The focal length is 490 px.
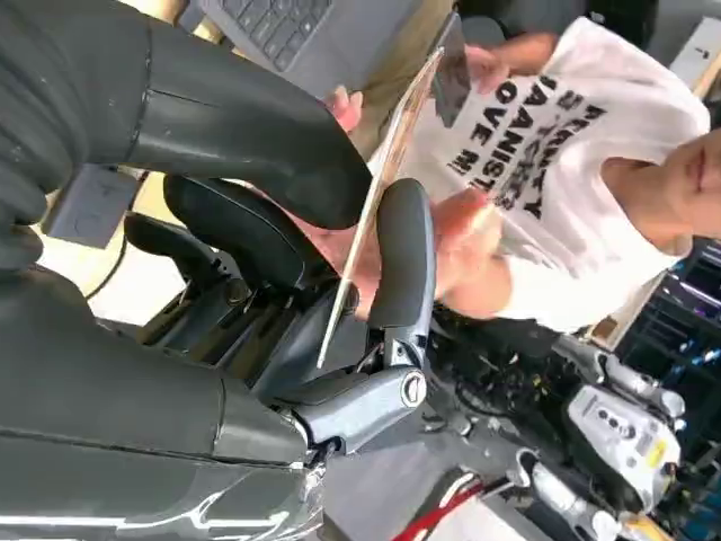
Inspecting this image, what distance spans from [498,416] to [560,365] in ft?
1.23

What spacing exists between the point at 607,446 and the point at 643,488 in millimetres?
154

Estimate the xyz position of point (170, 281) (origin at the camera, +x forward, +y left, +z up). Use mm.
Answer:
(531, 203, -12)

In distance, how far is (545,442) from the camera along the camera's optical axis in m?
1.71

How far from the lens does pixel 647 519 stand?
1.56 meters

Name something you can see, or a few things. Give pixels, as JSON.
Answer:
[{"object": "card", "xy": [375, 202]}]

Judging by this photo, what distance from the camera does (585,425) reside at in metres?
1.64

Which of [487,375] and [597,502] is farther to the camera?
[487,375]

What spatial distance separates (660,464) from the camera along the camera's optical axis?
152.7 cm

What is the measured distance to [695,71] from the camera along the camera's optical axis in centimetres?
233.0

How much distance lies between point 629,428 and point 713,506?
0.37 metres

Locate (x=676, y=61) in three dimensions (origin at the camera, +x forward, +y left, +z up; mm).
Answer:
(2380, -1595, 1056)

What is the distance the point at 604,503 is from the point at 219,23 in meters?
1.74

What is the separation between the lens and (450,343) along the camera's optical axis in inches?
82.86

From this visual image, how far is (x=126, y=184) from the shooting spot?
1.386ft

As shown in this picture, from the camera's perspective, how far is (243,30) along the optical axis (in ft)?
1.43
